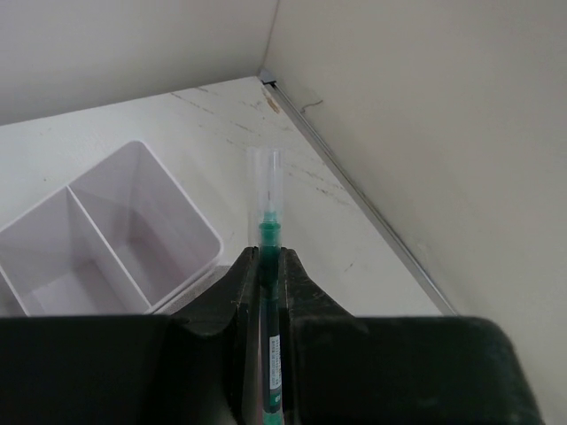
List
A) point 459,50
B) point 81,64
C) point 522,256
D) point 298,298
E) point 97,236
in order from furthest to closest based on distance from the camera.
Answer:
point 81,64
point 522,256
point 459,50
point 97,236
point 298,298

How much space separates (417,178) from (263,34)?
29.4 centimetres

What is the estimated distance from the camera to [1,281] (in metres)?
0.211

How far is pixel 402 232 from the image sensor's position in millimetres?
437

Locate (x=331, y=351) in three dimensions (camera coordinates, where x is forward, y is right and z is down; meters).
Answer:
(0.031, 0.004, 0.012)

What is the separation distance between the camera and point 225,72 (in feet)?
1.637

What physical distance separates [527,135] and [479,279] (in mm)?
162

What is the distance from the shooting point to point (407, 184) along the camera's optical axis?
40.9 centimetres

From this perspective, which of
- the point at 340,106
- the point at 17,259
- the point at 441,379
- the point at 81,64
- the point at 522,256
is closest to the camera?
the point at 441,379

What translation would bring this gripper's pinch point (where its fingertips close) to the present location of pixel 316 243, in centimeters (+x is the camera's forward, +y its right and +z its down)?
(22.9, 3.9, 1.2)

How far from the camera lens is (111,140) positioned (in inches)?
14.27

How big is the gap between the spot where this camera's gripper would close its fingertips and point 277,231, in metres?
0.012

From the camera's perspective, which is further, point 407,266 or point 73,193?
point 407,266

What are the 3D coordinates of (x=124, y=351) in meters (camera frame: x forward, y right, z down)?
(0.031, -0.015, 0.012)

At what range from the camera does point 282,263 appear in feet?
0.395

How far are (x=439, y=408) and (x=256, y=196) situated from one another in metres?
0.359

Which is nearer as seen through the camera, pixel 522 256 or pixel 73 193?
pixel 73 193

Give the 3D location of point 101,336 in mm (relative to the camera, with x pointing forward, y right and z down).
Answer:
(32, -17, 11)

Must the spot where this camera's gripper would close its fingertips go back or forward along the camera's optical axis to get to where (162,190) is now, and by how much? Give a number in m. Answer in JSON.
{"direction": "forward", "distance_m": 0.073}

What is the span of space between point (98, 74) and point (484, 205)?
440mm

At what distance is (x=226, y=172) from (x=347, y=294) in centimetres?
18.7

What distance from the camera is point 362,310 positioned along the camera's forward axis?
0.355 meters

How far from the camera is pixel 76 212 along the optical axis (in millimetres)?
217

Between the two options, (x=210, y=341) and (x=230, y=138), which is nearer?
(x=210, y=341)

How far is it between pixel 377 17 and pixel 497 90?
0.478ft

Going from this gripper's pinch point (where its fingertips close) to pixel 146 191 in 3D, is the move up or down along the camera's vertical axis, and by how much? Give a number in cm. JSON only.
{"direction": "up", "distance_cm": 3.4}

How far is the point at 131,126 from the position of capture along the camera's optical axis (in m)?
0.380
